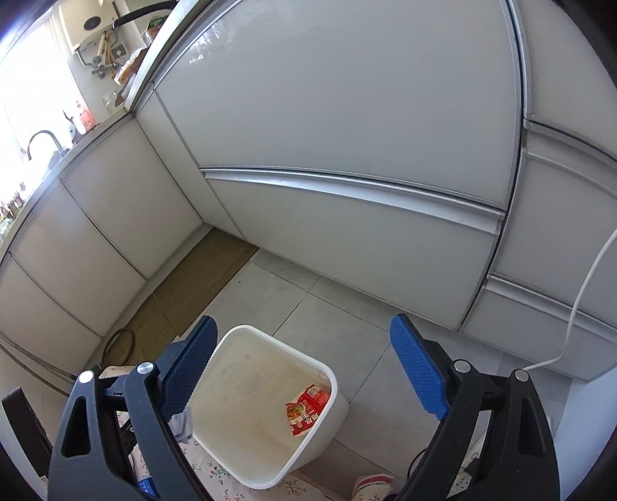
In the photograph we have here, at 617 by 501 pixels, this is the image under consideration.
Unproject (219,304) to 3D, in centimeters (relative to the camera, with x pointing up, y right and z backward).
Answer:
(-17.9, -30.4, -80.7)

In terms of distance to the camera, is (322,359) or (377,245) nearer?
(377,245)

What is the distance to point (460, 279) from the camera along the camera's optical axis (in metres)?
0.30

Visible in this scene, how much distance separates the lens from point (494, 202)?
0.616 feet

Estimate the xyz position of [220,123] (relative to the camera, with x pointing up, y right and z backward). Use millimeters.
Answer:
(258, -164, -394)

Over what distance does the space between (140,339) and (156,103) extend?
0.92 metres

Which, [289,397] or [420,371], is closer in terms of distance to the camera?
[420,371]

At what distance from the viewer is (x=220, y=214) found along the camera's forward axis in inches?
32.29

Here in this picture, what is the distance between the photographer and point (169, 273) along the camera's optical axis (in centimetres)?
103.6

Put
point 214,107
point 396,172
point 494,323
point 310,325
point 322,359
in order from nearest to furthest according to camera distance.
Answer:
point 396,172 → point 494,323 → point 214,107 → point 322,359 → point 310,325

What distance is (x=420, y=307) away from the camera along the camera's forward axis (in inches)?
17.20

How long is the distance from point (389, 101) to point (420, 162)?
7.5 cm

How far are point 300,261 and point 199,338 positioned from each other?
0.57m

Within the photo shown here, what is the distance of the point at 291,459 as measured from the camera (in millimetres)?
218

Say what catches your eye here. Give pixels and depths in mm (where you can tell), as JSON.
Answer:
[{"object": "white cable", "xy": [577, 301]}, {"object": "red snack wrapper", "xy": [306, 409], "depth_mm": 439}]

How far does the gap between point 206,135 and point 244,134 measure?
5.94 inches

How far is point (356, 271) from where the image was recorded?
0.50 metres

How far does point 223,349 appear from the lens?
37.8cm
